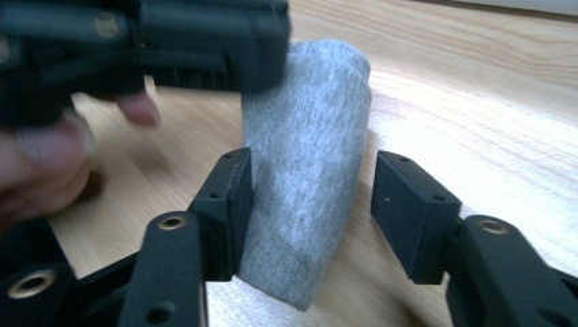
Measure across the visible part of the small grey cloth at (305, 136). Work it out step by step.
Actual size ≈ 8.2 cm
Edge pixels: (303, 309), (307, 42)
Size in the image = √((307 − 303)² + (309 − 42)²) = 267 px
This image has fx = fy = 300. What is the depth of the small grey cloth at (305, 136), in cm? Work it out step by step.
Distance = focal length × actual size ÷ size in the image = 300 × 8.2 ÷ 267 = 9.2 cm
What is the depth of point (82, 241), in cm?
14.9
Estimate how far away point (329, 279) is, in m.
0.104
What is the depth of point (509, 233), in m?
0.062
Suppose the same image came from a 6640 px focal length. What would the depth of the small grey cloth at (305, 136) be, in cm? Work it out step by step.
Distance = focal length × actual size ÷ size in the image = 6640 × 8.2 ÷ 267 = 203.9 cm
